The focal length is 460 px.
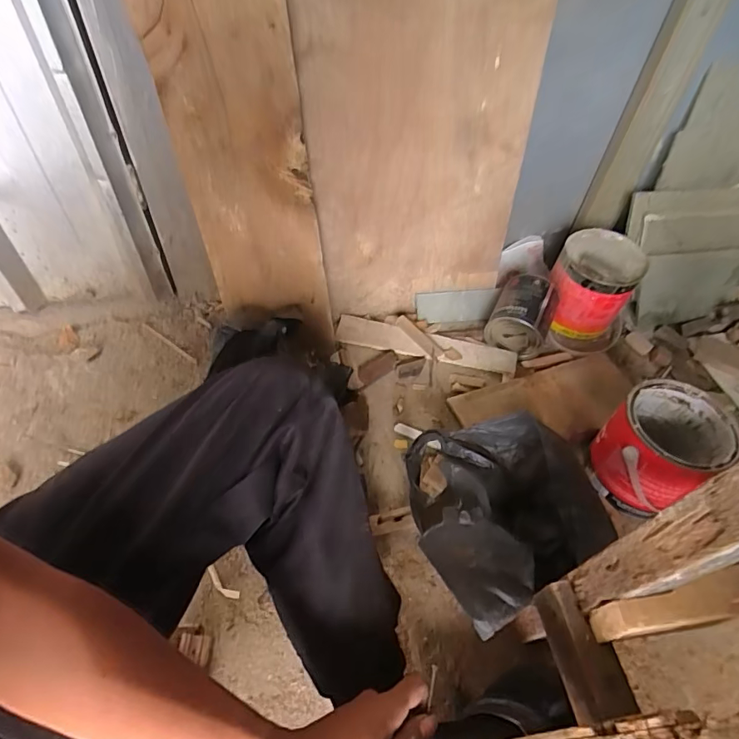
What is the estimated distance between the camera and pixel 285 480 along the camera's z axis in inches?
17.39

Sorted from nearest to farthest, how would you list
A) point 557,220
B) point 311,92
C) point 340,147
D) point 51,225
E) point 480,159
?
point 311,92 → point 340,147 → point 480,159 → point 51,225 → point 557,220

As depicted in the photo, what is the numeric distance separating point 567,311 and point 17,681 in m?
0.916

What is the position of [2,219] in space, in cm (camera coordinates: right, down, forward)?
(-67.9, -27.8, 86.1)

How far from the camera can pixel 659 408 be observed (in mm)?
733

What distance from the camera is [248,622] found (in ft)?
2.097

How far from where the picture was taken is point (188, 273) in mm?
956

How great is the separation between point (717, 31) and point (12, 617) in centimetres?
113.8

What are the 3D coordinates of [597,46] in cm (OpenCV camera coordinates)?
(36.0, -51.2, 73.1)

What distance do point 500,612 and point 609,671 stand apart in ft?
0.414

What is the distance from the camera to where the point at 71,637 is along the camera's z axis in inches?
11.06

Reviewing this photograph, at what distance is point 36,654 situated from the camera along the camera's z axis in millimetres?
273

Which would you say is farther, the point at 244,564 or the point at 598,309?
the point at 598,309

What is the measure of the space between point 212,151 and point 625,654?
0.870 meters

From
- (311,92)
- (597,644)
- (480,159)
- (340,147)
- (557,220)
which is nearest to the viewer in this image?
(597,644)

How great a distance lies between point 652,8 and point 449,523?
830 millimetres

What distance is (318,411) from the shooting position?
464 millimetres

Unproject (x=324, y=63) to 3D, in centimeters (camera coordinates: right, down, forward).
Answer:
(-6.0, -41.8, 63.3)

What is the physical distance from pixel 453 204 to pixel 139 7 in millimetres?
528

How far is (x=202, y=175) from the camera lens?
2.200ft

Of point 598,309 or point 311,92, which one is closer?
point 311,92

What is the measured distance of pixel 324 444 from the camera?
47.1cm

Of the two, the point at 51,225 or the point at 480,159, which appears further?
the point at 51,225
